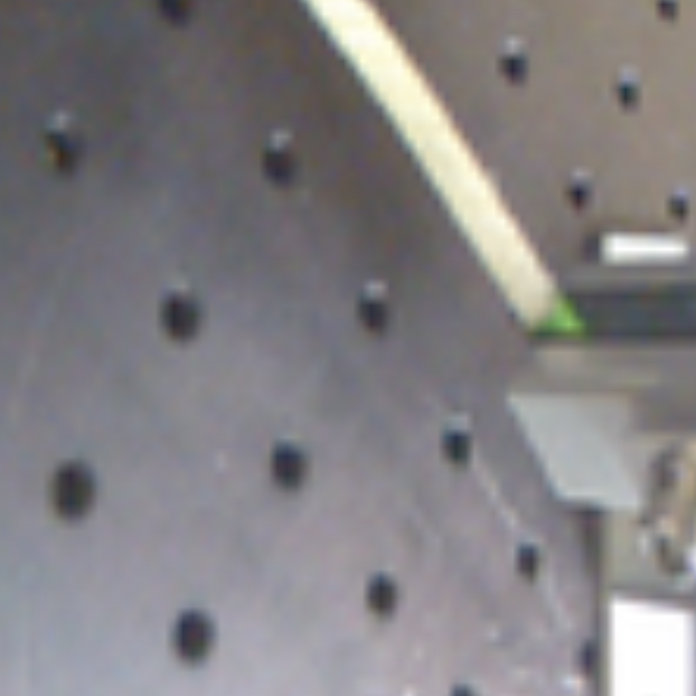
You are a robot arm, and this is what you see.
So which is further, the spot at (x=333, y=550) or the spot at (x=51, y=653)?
The spot at (x=333, y=550)
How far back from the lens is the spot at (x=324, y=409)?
14.8 centimetres
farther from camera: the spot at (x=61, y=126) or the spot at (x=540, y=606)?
The spot at (x=540, y=606)
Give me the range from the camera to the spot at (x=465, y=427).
16.5 centimetres
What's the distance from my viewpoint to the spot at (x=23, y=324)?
12.1 centimetres
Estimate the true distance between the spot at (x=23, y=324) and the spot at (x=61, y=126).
2.1 centimetres
